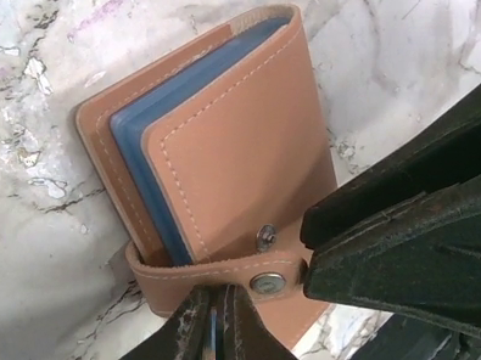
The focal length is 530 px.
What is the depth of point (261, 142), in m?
0.15
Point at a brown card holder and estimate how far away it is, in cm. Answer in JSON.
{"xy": [238, 147], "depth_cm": 14.5}
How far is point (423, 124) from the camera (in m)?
0.26
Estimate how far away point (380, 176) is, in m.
0.14
